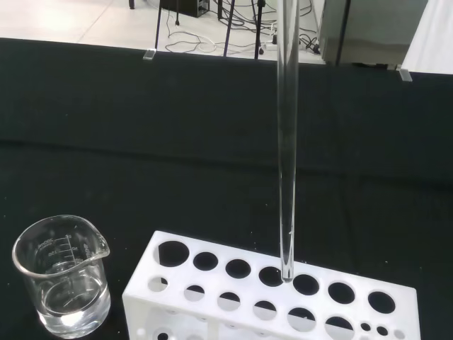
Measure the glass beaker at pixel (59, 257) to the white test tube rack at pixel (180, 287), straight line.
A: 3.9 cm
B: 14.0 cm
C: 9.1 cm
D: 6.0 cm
B
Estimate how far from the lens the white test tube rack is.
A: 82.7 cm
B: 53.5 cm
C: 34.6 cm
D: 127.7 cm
C
